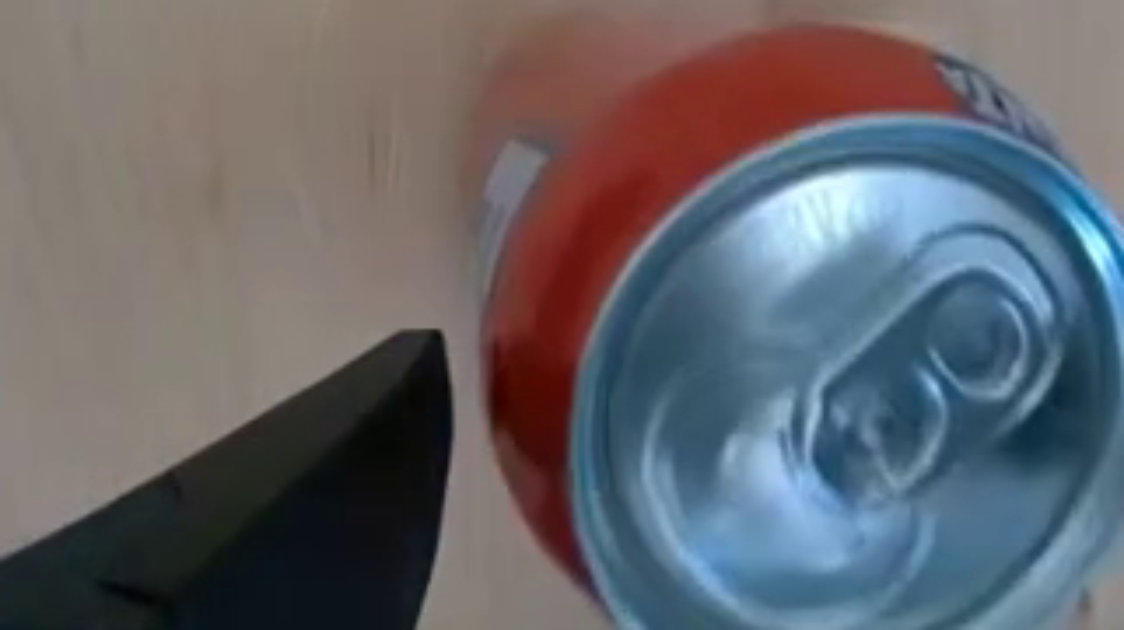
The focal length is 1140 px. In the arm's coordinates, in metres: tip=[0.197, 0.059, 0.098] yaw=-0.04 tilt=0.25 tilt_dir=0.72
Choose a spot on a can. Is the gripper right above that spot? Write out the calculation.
Can: pixel (810, 376)
Going straight down, the gripper lands at: (785, 395)
Gap right in the picture ≈ -0.006 m (as if seen from straight overhead; perspective puts the point's pixel right of the landing spot)
Gap up in the picture ≈ 0.012 m
Picture right, in the arm's axes = (cos(yaw), sin(yaw)) = (cos(-0.04), sin(-0.04)) = (0.999, -0.040)
Picture up, in the arm's axes = (-sin(yaw), cos(yaw)) = (0.040, 0.999)
Move = gap right × picture right + gap up × picture up = -0.006 × (0.999, -0.040) + 0.012 × (0.040, 0.999) = (-0.006, 0.012) m
Goal = tip + move = (0.197, 0.059) + (-0.006, 0.012) = (0.191, 0.071) m
Distance to move = √((-0.006)² + 0.012²) = 0.013 m
Lined up (within 0.02 m)? 0.013 < 0.02, so yes
